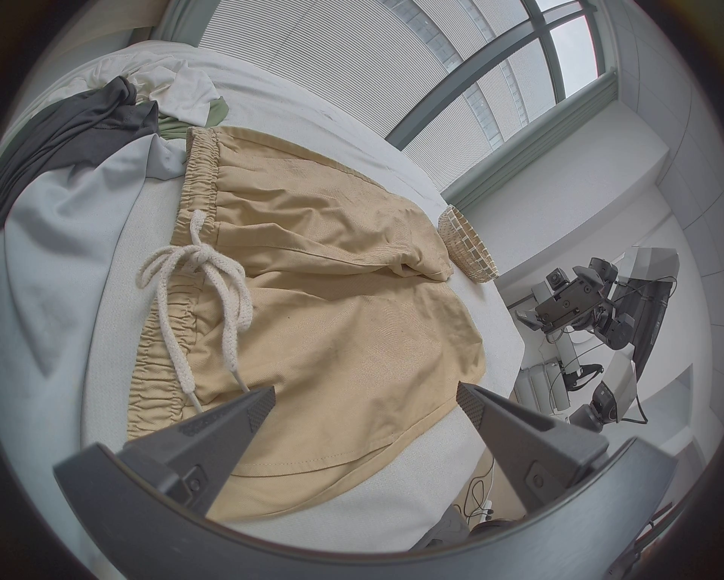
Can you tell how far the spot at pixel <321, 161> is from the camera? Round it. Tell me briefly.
About 29 cm from the camera.

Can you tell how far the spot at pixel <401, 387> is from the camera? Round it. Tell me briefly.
About 18 cm from the camera.

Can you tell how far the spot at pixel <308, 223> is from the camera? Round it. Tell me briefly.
About 17 cm from the camera.

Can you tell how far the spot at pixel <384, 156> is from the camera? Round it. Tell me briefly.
About 66 cm from the camera.

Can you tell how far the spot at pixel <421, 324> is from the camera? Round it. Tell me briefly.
About 27 cm from the camera.

